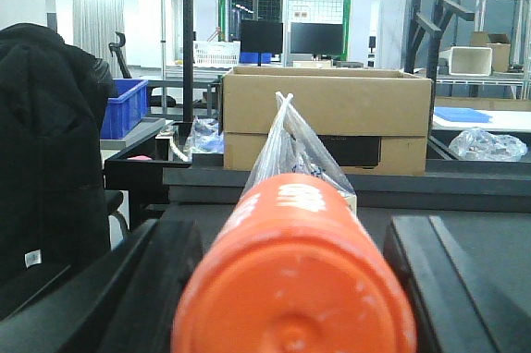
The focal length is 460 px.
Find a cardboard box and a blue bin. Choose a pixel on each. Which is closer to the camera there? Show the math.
Cardboard box: at (368, 115), depth ≈ 97.3 cm
Blue bin: at (126, 109), depth ≈ 154.2 cm
Depths: 97.3 < 154.2
Answer: cardboard box
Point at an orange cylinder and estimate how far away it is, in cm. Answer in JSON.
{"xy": [292, 283], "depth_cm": 7.6}
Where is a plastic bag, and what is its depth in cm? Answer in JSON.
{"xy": [475, 144], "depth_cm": 167.7}
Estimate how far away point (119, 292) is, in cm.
7.8
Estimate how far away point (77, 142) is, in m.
1.002
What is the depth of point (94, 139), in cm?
103.6
